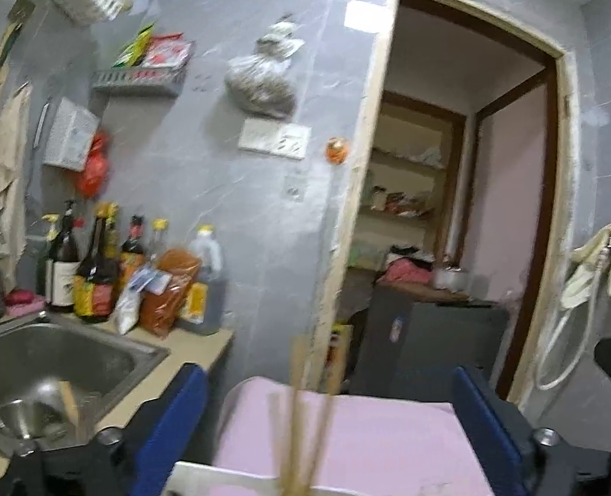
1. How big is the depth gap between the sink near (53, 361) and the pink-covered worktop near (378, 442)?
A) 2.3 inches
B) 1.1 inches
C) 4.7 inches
C)
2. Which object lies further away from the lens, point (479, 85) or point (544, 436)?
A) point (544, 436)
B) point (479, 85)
B)
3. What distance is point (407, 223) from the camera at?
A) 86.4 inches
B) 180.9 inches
A)
